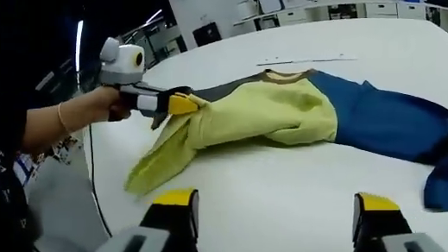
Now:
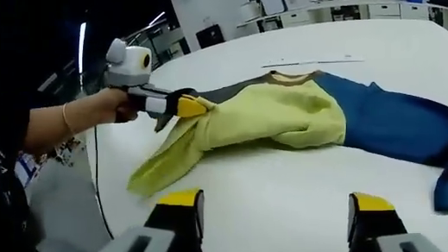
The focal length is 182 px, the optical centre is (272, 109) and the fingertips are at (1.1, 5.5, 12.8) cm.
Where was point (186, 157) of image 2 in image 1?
[181, 155]
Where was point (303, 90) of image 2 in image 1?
[296, 88]
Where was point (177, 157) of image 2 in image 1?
[171, 155]
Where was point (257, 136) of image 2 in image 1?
[251, 134]
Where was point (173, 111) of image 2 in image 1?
[165, 109]
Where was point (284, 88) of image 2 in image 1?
[277, 86]
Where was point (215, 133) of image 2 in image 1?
[208, 131]
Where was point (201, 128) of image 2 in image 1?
[194, 125]
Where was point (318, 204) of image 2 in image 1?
[311, 201]
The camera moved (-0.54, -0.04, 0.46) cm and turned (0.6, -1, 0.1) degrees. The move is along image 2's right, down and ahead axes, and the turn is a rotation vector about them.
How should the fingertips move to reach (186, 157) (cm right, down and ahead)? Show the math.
Same point in image 1: (181, 155)
Lens distortion: too large to triangulate
Depth ≈ 25.2 cm
Right of the camera ≈ -13.2 cm
Down from the camera ≈ 7.4 cm
From the fingertips = (right, down, depth) − fingertips = (-13.2, 7.4, 25.2) − (1.1, 5.5, 12.8) = (-14.3, 1.9, 12.4) cm
Is that point where the fingertips would close? no
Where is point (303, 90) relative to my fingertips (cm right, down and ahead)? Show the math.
Same point in image 1: (296, 88)
Lens distortion: small
Without the rotation = (296, 88) rotated by (-0.6, 1, -0.1) degrees = (299, 90)
Shift in x = 299 − 303 = -4 px, too small to triangulate
Depth ≈ 33.8 cm
Right of the camera = (x − centre x) × depth / focal length = (303 − 272) × 33.8 / 182 = 5.8 cm
Down from the camera = (y − centre y) × depth / focal length = (90 − 109) × 33.8 / 182 = -3.5 cm
From the fingertips = (right, down, depth) − fingertips = (5.8, -3.5, 33.8) − (1.1, 5.5, 12.8) = (4.7, -9.0, 21.0) cm
Is that point where the fingertips would close? no
